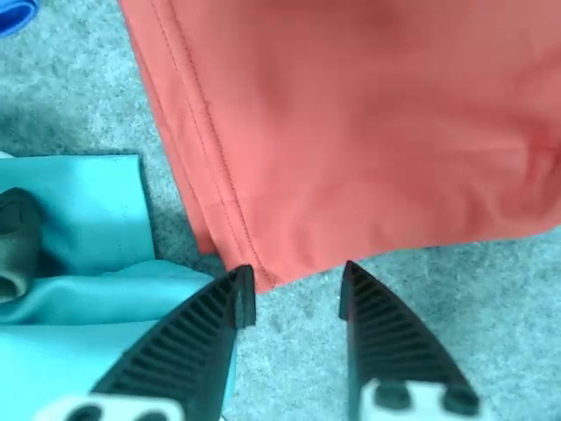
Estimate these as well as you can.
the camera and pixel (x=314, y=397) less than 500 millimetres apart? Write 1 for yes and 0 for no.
1
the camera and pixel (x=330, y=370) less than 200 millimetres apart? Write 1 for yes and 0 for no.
0
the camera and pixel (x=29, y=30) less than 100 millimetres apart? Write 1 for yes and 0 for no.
0
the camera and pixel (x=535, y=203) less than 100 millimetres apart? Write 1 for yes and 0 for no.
0
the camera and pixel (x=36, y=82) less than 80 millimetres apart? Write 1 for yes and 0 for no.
0
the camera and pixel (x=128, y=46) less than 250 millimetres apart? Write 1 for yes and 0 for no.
1
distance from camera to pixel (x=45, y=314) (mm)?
157 millimetres
